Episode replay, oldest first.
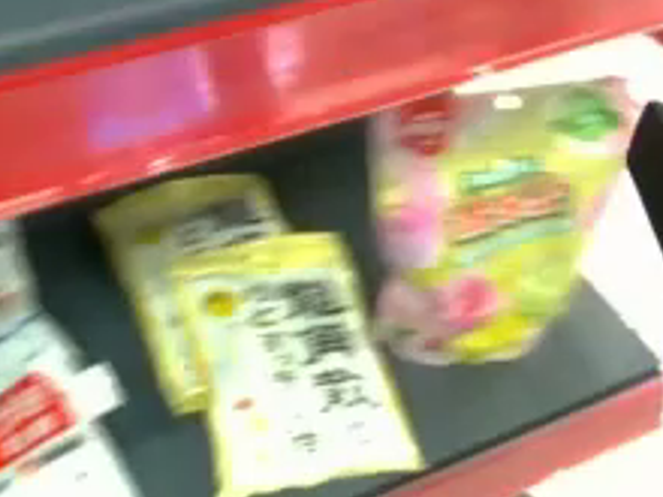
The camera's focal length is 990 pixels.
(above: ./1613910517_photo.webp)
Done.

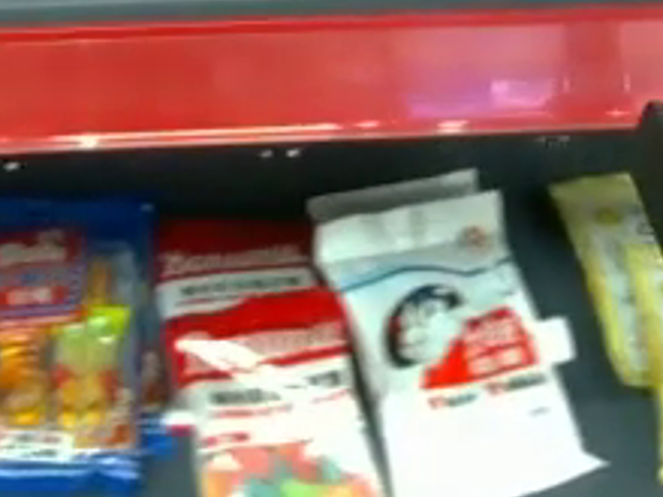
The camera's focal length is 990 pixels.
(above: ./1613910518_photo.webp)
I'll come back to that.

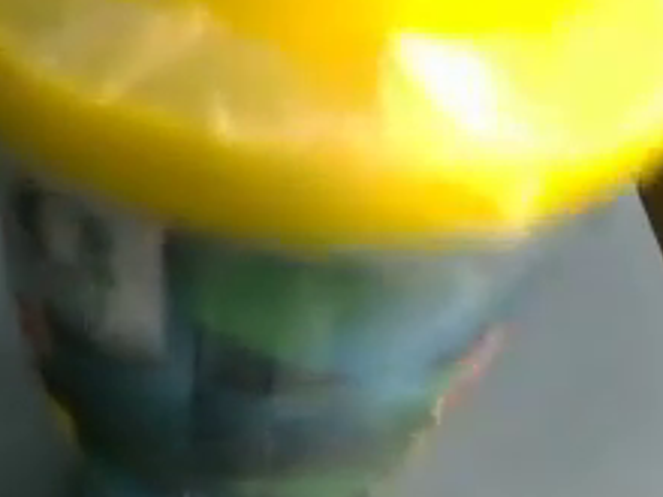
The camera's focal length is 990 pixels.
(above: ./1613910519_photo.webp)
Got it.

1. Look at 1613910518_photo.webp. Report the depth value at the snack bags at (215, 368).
65 cm
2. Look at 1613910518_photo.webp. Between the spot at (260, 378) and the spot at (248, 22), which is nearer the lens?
the spot at (248, 22)
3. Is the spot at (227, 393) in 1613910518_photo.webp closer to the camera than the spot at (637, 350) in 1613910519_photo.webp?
no
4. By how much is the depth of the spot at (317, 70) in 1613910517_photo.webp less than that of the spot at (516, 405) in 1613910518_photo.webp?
38 cm
